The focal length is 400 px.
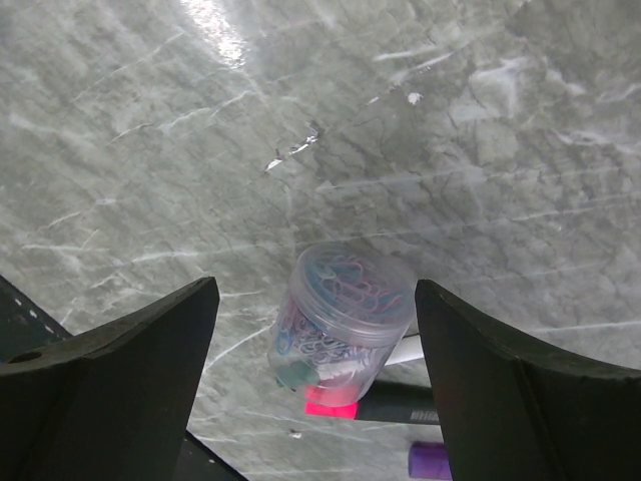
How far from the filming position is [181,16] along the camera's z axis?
0.522 ft

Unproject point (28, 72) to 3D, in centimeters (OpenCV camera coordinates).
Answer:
(-13.5, -7.5, 17.5)

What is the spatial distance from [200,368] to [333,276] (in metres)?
0.07

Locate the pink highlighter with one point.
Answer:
(333,408)

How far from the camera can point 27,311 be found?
247 millimetres

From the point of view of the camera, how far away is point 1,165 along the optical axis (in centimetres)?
20.0

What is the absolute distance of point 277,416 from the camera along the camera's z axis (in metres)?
0.28

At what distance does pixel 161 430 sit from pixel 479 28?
17.5cm

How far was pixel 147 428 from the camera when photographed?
9.4 cm

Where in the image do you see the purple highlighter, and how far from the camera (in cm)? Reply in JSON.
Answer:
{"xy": [431, 461], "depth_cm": 27.1}

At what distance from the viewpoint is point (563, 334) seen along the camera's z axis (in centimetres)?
22.3

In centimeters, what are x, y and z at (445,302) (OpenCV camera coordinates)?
(3.4, 1.8, 11.4)

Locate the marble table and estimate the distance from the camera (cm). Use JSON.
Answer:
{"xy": [150, 120], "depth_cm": 18.2}

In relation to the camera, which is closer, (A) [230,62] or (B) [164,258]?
(A) [230,62]

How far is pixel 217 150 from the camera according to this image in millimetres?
186

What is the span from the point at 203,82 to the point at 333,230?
91mm

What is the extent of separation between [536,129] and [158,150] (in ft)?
0.57

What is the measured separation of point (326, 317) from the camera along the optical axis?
168 mm

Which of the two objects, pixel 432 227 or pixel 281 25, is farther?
pixel 432 227

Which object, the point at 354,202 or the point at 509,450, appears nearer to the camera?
the point at 509,450
